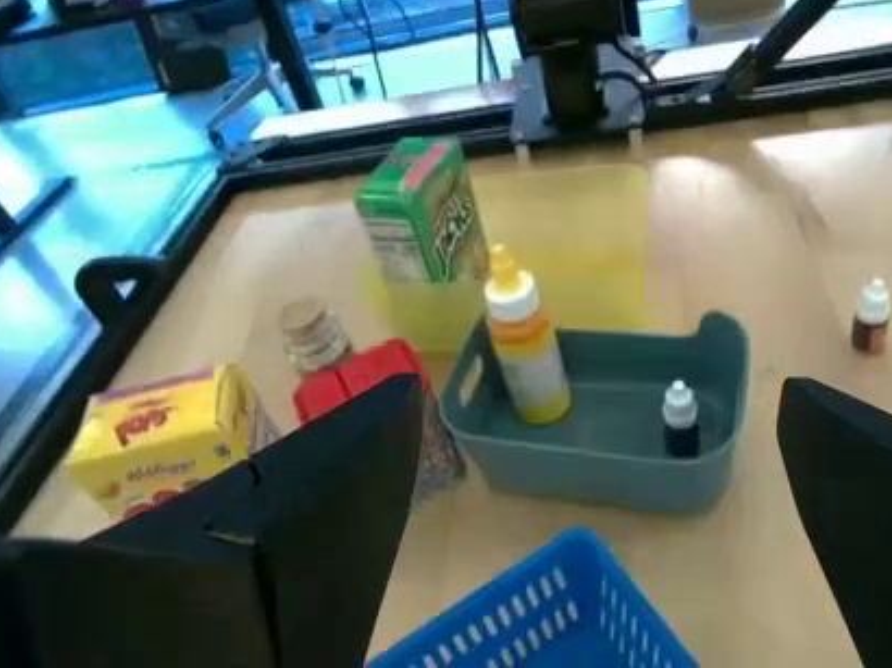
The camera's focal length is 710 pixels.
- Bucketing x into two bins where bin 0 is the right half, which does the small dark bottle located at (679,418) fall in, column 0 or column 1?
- column 0
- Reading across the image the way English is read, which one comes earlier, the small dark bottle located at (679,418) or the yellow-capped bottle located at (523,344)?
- the yellow-capped bottle
